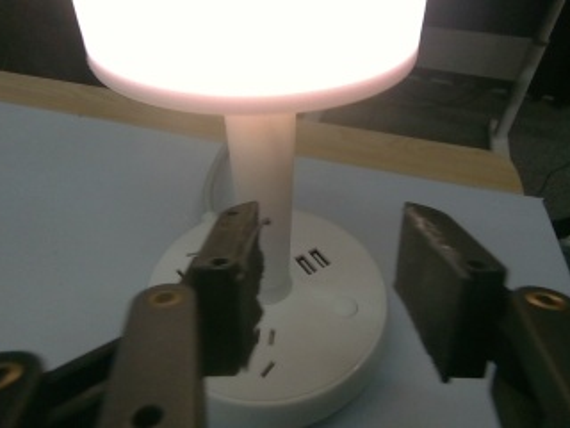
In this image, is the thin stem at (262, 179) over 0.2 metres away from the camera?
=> No.
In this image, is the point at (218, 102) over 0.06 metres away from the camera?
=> Yes.
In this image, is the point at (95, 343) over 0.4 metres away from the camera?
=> No.
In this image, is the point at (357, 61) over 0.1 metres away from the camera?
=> No.
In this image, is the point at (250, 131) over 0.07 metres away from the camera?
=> Yes.
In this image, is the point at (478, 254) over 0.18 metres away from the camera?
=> No.
